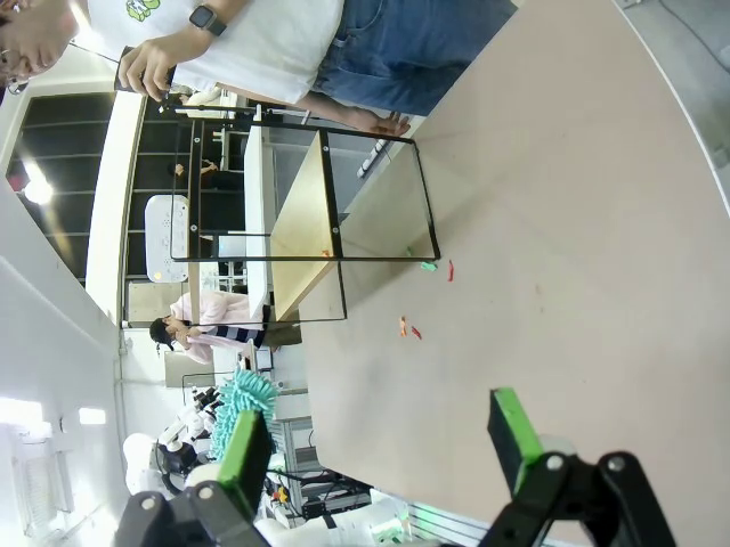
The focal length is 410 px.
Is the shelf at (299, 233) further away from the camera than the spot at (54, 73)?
No
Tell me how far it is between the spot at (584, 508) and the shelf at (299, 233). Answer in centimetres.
61.1 centimetres
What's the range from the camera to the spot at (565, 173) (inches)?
About 14.4 inches.
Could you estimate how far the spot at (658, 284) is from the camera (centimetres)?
Close to 27.6 centimetres.
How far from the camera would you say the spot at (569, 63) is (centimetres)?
It's about 34.1 centimetres away.
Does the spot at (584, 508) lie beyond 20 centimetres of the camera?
No
